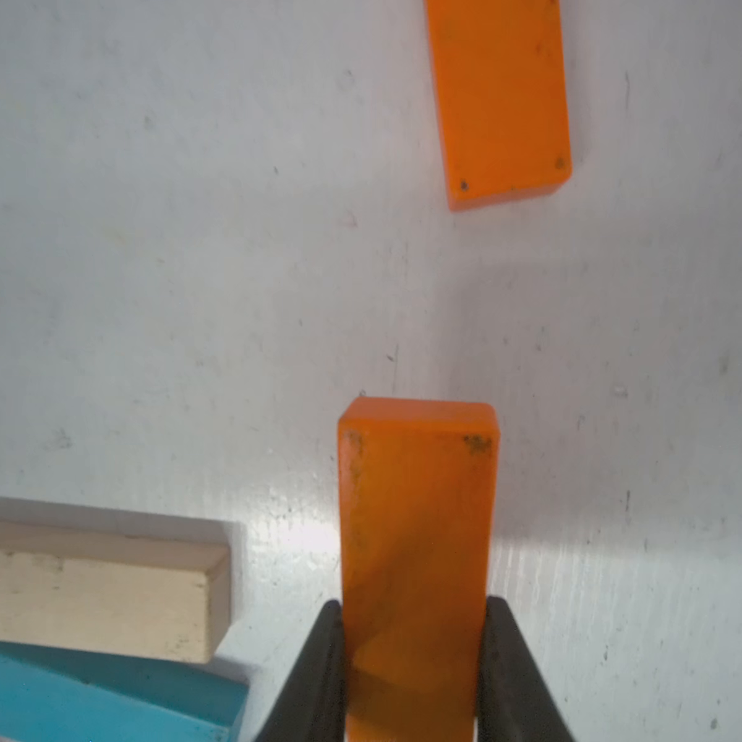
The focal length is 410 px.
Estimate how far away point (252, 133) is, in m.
0.107
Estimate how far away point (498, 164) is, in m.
0.095
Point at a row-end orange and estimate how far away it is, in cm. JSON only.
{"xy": [500, 96], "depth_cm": 9.3}
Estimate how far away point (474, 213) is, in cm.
10.7
